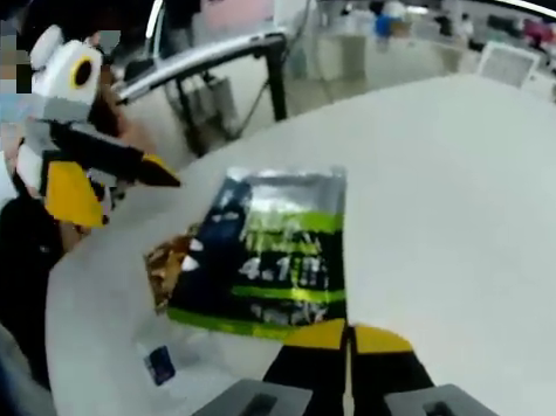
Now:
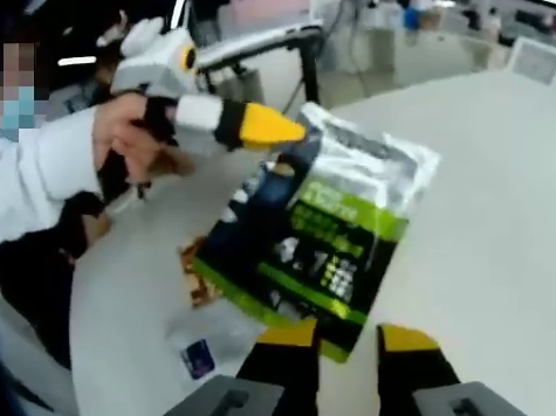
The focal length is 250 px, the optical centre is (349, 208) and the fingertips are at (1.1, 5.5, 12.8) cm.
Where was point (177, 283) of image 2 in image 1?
[141, 289]
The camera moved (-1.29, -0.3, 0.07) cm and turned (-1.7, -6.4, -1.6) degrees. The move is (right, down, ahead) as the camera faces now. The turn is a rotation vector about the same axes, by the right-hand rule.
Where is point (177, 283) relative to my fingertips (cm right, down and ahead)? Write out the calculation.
Match in image 1: (141, 289)
Lens distortion: too large to triangulate
Depth ≈ 15.0 cm
Right of the camera ≈ -13.1 cm
Down from the camera ≈ 5.7 cm
Offset = (right, down, depth) − fingertips = (-13.1, 5.7, 15.0) − (1.1, 5.5, 12.8) = (-14.2, 0.2, 2.2) cm
Would the fingertips close on that exact spot? no
